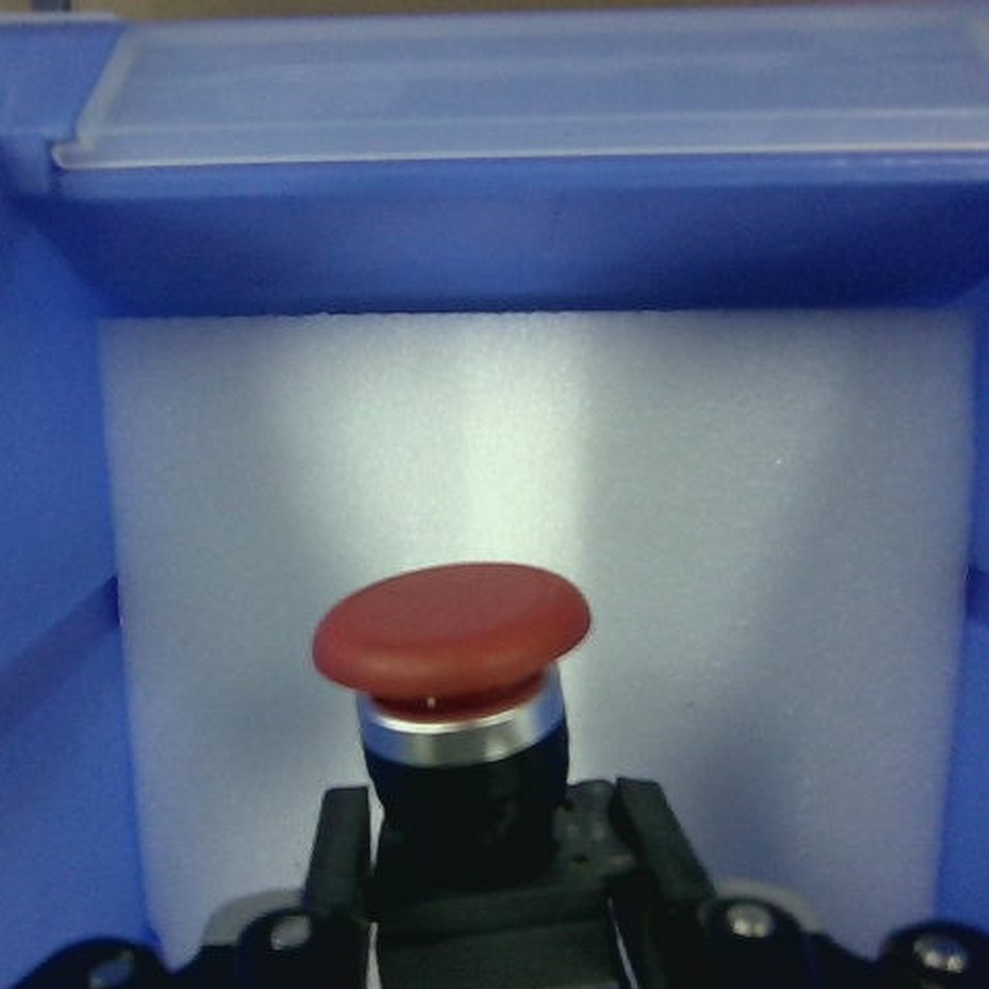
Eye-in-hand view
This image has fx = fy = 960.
### What is the true length of the red button, not its size in pixels?
It's about 4.1 cm long.

### What's the distance from my viewpoint to the red button?
It's 13.6 cm away.

